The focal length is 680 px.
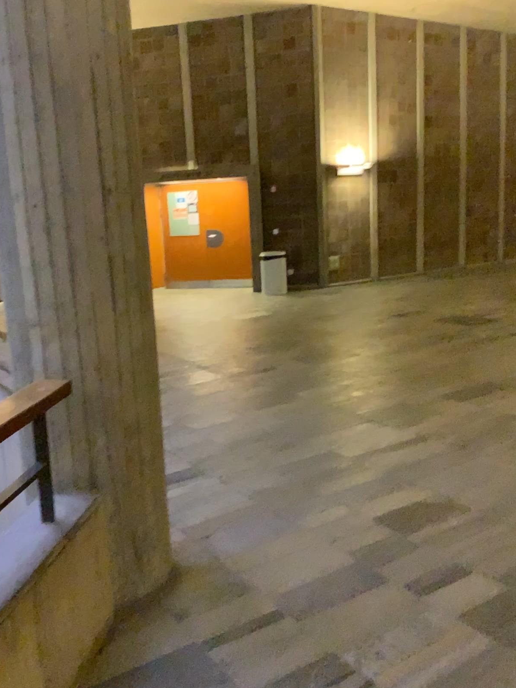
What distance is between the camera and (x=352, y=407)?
195 inches

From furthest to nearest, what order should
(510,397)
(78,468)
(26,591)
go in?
(510,397) > (78,468) > (26,591)

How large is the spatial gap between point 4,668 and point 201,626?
2.79ft

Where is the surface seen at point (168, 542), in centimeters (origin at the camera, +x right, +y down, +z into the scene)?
(-39, 87, 301)

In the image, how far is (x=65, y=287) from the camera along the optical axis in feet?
7.55

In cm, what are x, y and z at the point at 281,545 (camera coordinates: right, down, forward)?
(10, 88, 300)

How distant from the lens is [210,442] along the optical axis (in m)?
4.37

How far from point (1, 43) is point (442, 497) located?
9.00 ft

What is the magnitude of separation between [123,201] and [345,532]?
1759 millimetres

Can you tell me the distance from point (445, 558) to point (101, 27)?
2.38 metres

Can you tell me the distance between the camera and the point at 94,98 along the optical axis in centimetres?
223

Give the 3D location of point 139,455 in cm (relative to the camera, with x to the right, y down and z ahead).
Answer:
(-44, 42, 255)

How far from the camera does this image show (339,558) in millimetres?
2867

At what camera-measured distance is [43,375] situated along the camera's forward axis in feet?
7.69

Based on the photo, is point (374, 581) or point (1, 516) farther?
point (374, 581)

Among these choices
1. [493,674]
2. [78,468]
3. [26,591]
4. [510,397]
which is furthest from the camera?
[510,397]

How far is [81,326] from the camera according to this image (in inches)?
92.1

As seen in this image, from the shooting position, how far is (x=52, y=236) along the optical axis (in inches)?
89.2

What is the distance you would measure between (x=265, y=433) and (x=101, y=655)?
232cm

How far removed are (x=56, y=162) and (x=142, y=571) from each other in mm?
1526

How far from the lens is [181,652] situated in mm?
2295

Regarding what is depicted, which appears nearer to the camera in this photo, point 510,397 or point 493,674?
point 493,674
